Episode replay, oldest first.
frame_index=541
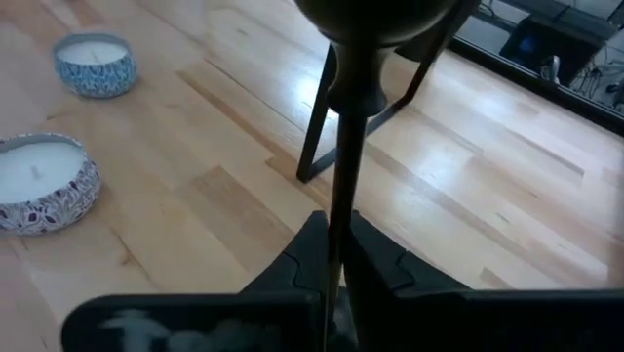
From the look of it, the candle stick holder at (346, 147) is 8.3cm from the camera.
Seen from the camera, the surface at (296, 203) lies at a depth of 24.7cm.
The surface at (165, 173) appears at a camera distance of 24.4cm.
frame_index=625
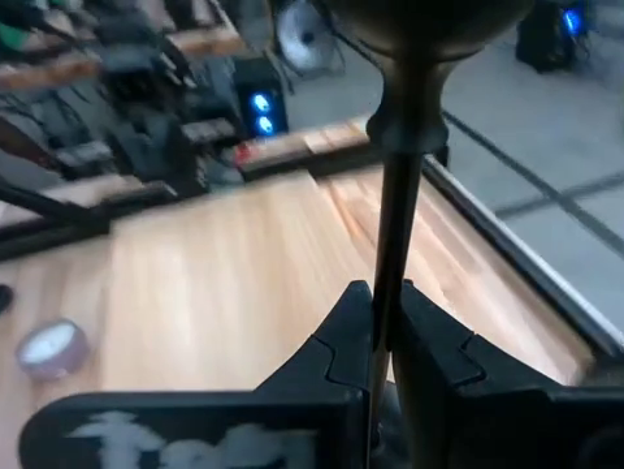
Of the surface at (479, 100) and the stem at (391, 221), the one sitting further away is the surface at (479, 100).
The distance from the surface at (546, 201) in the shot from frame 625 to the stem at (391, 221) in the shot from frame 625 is 216.3cm.
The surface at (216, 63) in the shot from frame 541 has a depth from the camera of 35.9cm.
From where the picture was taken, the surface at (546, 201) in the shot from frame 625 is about 193.5cm away.
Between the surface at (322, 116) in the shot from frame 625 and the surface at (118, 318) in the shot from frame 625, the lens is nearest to the surface at (118, 318) in the shot from frame 625.
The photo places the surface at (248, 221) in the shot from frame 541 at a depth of 22.9cm.
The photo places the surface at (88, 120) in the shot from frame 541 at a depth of 26.4cm.
